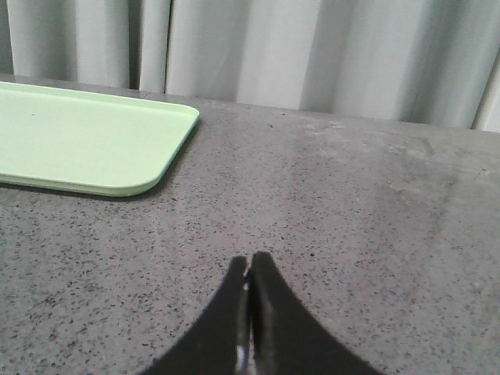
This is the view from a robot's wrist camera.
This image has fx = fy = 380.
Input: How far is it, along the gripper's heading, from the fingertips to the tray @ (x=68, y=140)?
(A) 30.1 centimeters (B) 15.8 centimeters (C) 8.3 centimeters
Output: A
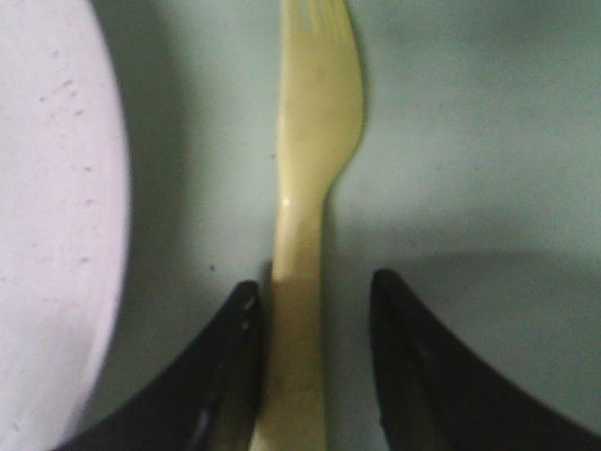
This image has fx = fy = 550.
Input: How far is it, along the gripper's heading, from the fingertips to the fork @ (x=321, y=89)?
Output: 2.6 centimeters
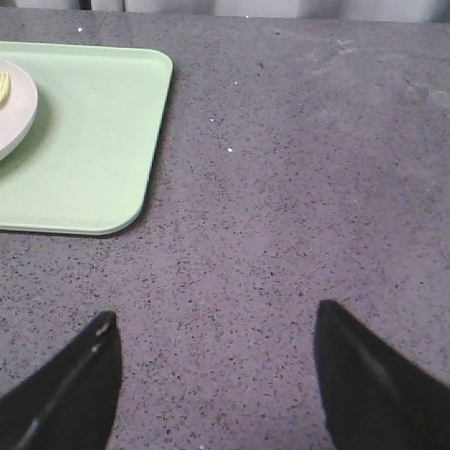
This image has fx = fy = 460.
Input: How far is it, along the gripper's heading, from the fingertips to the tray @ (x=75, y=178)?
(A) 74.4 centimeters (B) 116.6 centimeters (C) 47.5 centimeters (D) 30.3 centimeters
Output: D
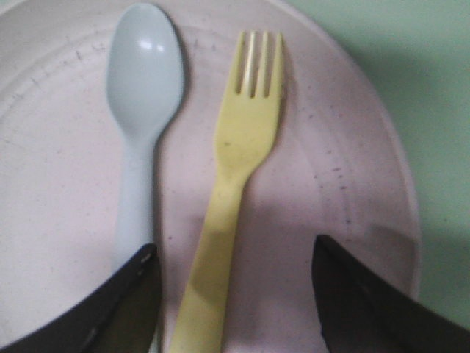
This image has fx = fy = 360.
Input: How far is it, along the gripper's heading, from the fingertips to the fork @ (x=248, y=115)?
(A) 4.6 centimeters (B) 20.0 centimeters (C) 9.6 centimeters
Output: A
